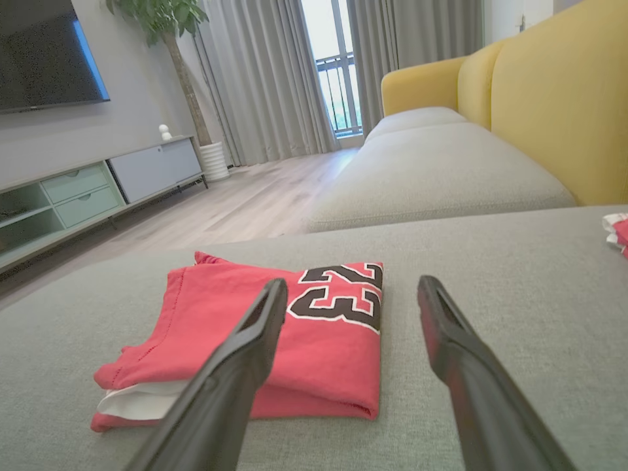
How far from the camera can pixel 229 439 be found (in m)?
0.062

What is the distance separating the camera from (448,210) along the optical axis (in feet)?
1.935

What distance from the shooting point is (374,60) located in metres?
3.343

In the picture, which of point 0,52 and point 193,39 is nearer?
point 0,52

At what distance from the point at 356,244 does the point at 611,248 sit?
271 millimetres

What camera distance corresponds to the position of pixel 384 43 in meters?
3.255

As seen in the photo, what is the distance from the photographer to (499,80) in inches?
47.66

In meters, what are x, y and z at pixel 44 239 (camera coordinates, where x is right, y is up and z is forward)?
(-1.502, -0.027, 1.918)

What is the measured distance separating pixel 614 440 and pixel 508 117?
120.6cm

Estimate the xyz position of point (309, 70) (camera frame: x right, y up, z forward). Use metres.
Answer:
(-0.043, 1.745, 3.573)

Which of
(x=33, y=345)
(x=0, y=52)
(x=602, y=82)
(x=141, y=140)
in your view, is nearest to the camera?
(x=33, y=345)

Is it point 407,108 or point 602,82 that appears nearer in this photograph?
point 602,82

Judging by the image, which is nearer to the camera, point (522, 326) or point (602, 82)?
point (522, 326)

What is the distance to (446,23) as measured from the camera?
119.37 inches

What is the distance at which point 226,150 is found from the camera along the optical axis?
4.138 m

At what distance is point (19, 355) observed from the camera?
14.27 inches

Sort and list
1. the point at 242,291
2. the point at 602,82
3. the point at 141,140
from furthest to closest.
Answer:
the point at 141,140
the point at 602,82
the point at 242,291

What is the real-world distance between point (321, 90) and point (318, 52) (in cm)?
38.3

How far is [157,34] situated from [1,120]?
165.1cm

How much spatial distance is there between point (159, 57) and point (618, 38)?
12.034 feet

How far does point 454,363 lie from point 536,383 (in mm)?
162

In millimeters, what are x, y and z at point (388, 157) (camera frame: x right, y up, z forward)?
(220, 230, 952)

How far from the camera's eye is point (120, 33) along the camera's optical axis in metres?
2.886
